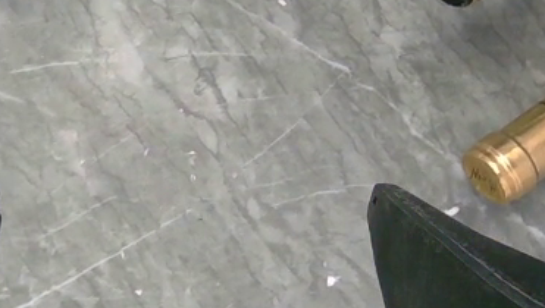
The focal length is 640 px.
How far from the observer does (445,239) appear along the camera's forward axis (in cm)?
10.9

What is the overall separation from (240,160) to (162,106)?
44 millimetres

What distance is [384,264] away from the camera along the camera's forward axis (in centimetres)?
14.3

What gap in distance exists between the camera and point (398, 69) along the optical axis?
319mm

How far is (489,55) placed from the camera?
33.1cm

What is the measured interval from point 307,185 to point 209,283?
6.4cm

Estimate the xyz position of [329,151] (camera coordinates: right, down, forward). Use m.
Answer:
(0.026, -0.001, 0.308)

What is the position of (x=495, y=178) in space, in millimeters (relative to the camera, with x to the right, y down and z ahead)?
(92, 10, 276)

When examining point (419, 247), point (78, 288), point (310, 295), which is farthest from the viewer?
point (310, 295)

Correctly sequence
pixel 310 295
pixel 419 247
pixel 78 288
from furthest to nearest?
pixel 310 295 > pixel 78 288 > pixel 419 247

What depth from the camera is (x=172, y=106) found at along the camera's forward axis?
0.295 m

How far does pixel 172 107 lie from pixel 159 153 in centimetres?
2.2

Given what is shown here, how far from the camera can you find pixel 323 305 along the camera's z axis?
0.300 metres

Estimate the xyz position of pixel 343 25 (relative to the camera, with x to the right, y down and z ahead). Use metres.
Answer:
(0.034, -0.063, 0.316)

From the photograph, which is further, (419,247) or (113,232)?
(113,232)

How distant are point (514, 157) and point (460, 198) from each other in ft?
0.154

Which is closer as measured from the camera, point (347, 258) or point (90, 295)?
point (90, 295)

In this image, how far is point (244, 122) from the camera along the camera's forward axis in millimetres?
301

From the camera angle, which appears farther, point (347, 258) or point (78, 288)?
point (347, 258)

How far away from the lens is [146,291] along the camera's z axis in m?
0.284

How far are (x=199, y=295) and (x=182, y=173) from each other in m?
0.055

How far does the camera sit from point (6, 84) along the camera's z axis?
0.280 metres

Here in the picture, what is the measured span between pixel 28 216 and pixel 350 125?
0.155 meters
